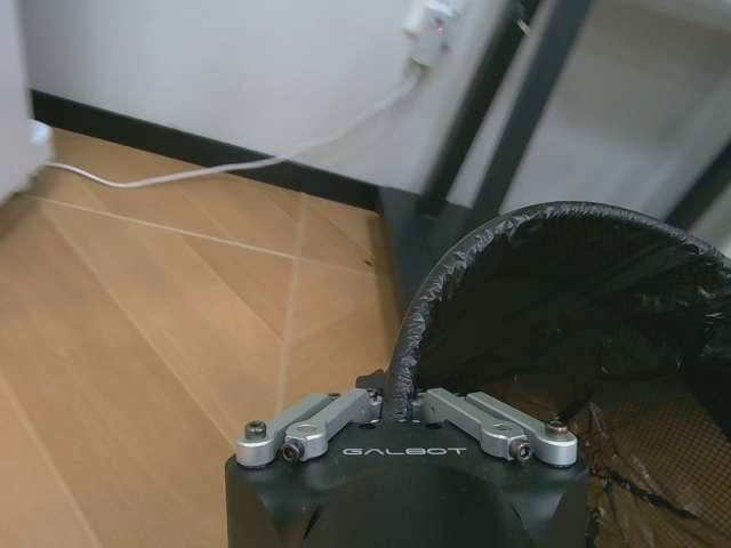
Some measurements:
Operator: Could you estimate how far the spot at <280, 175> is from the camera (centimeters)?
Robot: Its depth is about 91.5 cm.
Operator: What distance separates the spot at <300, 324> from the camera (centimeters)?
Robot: Estimated at 64.9 cm.
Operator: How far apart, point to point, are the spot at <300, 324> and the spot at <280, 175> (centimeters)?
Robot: Close to 39.5 cm.
